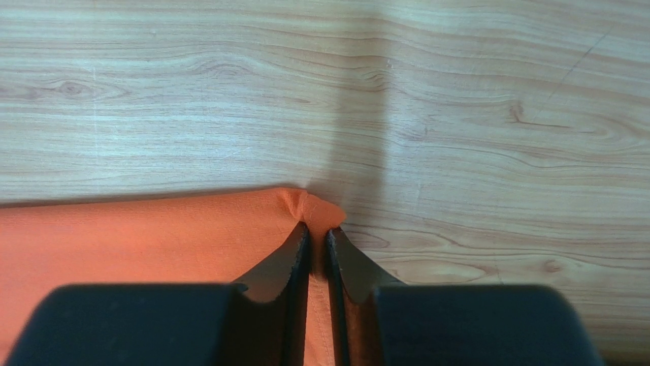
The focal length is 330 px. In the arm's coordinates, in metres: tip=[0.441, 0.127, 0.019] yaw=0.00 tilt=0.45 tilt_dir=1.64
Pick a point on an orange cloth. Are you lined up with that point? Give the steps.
Orange cloth: pixel (195, 239)
Going straight down, the gripper lands at: (319, 218)
Error right in the picture ≈ -0.059 m
Error up in the picture ≈ -0.011 m
Picture right, in the arm's axes = (cos(yaw), sin(yaw)) = (cos(0.00), sin(0.00)) = (1.000, 0.000)
Picture up, in the arm's axes = (-sin(yaw), cos(yaw)) = (0.000, 1.000)
Move = error right × picture right + error up × picture up = -0.059 × (1.000, 0.000) + (-0.011) × (0.000, 1.000) = (-0.059, -0.011) m
New position = tip + move = (0.441, 0.127) + (-0.059, -0.011) = (0.382, 0.116) m
Distance to move = √((-0.059)² + (-0.011)²) = 0.060 m
Lined up (within 0.02 m)? 0.060 ≥ 0.02, so no
